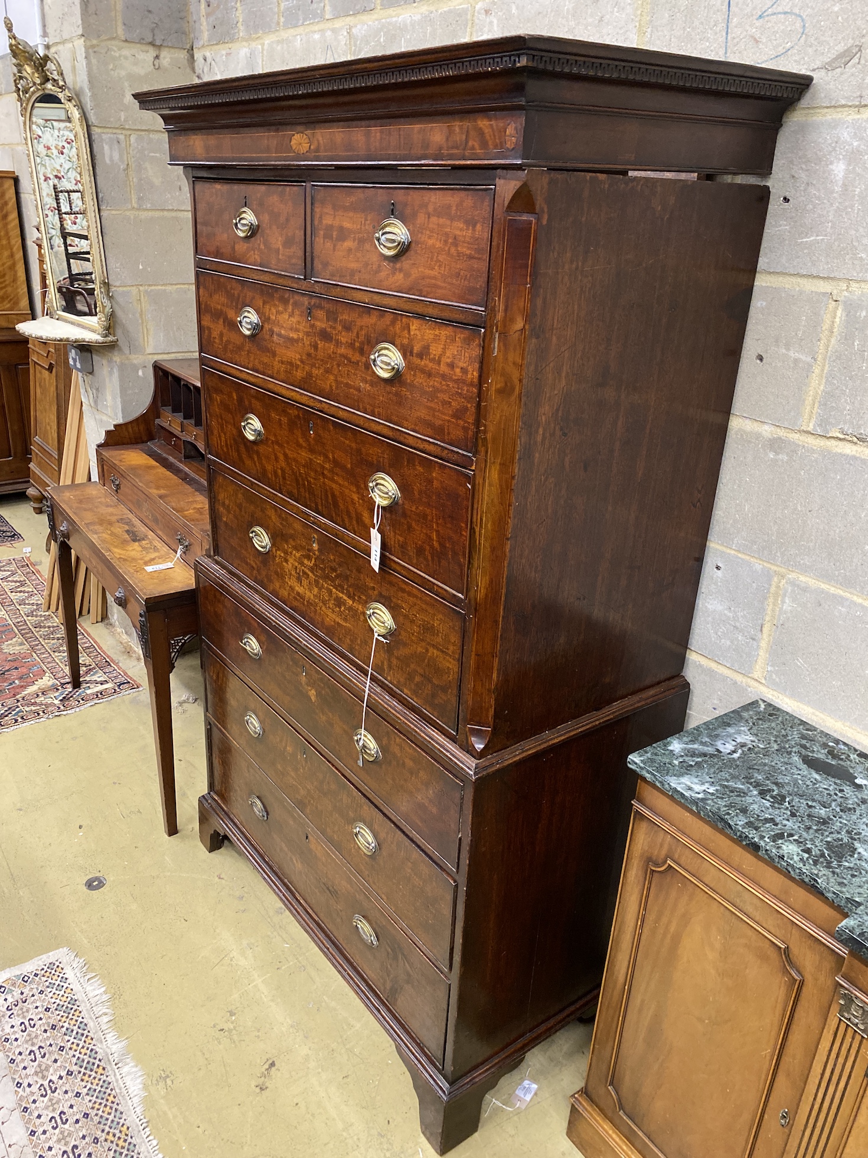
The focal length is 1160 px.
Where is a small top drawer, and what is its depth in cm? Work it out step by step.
Position in the image: (407, 243)
Edge pixels: (315, 230), (486, 250)
Size in the image = sqrt((486 - 315)^2 + (250 - 230)^2) = 172 px
Real size: about 27.9 cm
Distance = focal length * real size / size in the image = 1160 * 27.9 / 172 = 188.2 cm
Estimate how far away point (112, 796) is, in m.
3.282
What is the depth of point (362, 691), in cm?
225.1
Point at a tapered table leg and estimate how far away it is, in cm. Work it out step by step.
Position in the image: (160, 706)
Edge pixels: (150, 611), (172, 834)
Size in the image = sqrt((172 - 150)^2 + (834 - 611)^2) = 224 px
Real size: about 57.7 cm
Distance = focal length * real size / size in the image = 1160 * 57.7 / 224 = 298.8 cm
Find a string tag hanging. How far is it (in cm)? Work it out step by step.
Position in the image: (375, 536)
Edge pixels: (375, 570), (376, 501)
Size in the image = sqrt((376 - 375)^2 + (570 - 501)^2) = 69 px
Real size: about 12.4 cm
Distance = focal length * real size / size in the image = 1160 * 12.4 / 69 = 208.5 cm
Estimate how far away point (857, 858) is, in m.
1.817
